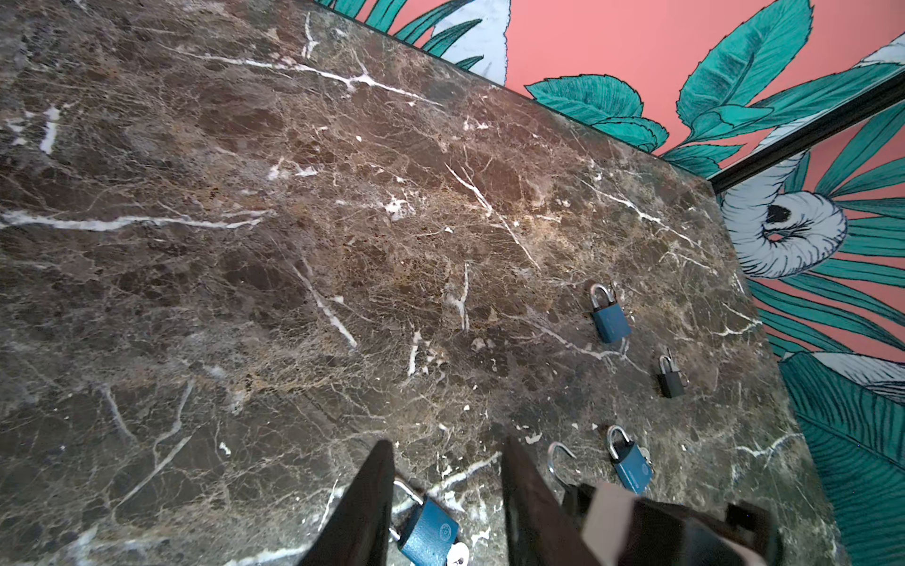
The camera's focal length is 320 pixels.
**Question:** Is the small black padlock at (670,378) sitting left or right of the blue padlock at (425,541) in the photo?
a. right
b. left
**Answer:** a

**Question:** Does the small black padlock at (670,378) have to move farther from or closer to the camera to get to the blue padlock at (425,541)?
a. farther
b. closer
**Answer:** b

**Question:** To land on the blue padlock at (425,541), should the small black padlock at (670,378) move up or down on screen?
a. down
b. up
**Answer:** a

